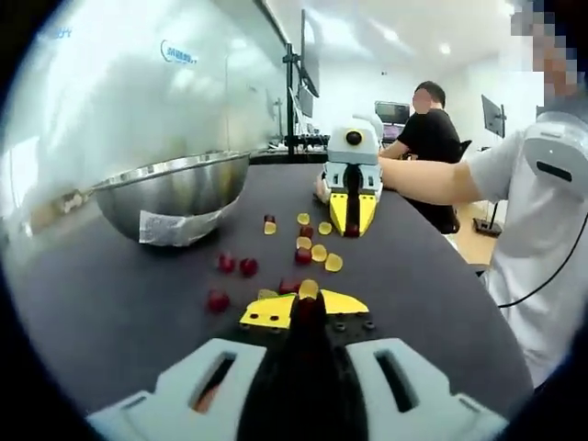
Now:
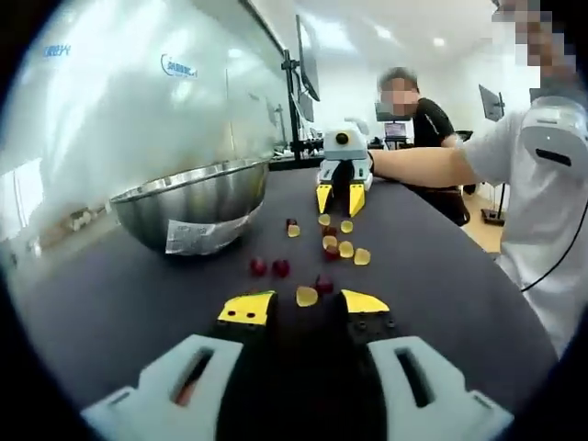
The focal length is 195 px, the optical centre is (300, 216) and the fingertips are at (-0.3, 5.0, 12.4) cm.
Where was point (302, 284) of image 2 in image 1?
[265, 286]
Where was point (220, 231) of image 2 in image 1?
[192, 224]
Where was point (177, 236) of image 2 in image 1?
[149, 227]
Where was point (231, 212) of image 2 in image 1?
[205, 205]
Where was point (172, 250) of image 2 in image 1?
[145, 240]
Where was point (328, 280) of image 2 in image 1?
[294, 283]
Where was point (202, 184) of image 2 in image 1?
[178, 175]
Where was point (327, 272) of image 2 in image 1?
[297, 274]
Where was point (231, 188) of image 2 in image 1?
[207, 181]
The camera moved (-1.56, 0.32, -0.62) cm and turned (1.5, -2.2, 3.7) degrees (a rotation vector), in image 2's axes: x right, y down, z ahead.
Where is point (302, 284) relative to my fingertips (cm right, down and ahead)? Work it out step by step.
In image 1: (265, 286)
Lens distortion: too large to triangulate
Depth ≈ 15.1 cm
Right of the camera ≈ 0.2 cm
Down from the camera ≈ 5.5 cm
From the fingertips = (right, down, depth) − fingertips = (0.2, 5.5, 15.1) − (-0.3, 5.0, 12.4) = (0.5, 0.5, 2.7) cm
Between the fingers? no
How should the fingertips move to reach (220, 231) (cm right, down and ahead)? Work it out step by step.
In image 1: (192, 224)
Lens distortion: too large to triangulate
Depth ≈ 16.5 cm
Right of the camera ≈ -7.1 cm
Down from the camera ≈ 1.4 cm
From the fingertips = (right, down, depth) − fingertips = (-7.1, 1.4, 16.5) − (-0.3, 5.0, 12.4) = (-6.8, -3.6, 4.1) cm
Between the fingers? no
